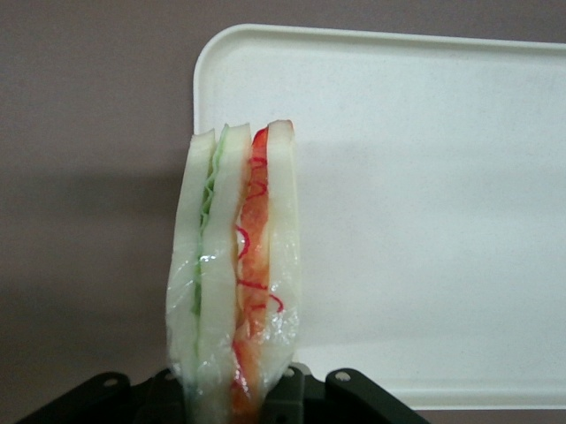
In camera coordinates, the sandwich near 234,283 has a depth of 12.1cm.
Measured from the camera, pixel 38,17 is 20.9cm away.
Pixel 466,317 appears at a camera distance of 26.5cm.
